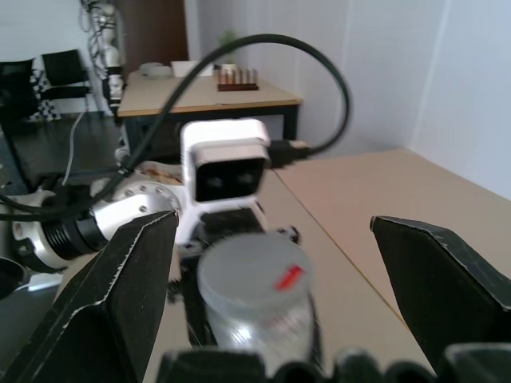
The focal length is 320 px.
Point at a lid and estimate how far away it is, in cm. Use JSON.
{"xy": [252, 274], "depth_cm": 13.6}
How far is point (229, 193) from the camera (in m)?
0.198
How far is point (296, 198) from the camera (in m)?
0.635
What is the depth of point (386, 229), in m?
0.096
